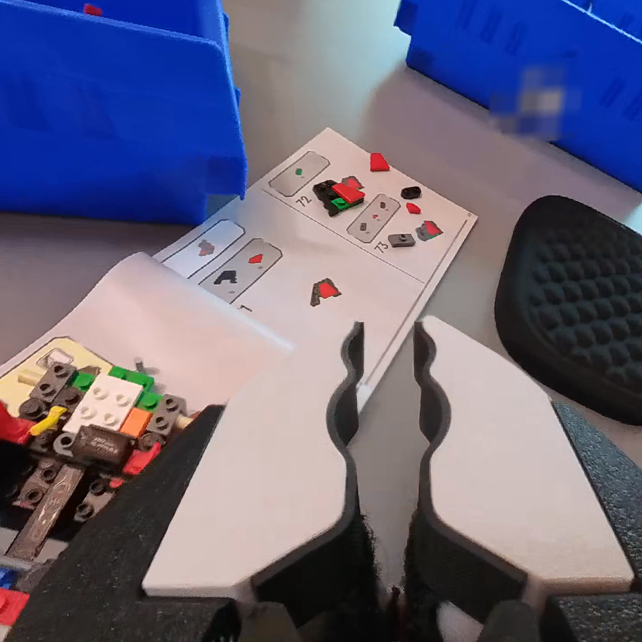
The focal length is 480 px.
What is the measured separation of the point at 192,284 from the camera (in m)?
0.241

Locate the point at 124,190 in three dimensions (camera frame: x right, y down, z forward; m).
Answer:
(-0.088, -0.059, 0.247)

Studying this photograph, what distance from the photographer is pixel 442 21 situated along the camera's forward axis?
0.419 meters

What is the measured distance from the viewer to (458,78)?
444 mm

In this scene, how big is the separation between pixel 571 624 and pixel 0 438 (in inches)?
7.14

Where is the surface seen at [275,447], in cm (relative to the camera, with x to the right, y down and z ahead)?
(-0.7, 2.3, 8.6)

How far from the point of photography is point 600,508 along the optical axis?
65mm

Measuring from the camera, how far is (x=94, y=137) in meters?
0.220

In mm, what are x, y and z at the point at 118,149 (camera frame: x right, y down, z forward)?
(-82, -71, 226)

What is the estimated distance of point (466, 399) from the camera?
0.091 m

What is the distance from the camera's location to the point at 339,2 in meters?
0.514

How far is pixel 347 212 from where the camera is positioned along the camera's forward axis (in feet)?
1.020

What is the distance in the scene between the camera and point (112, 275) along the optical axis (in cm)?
23.1
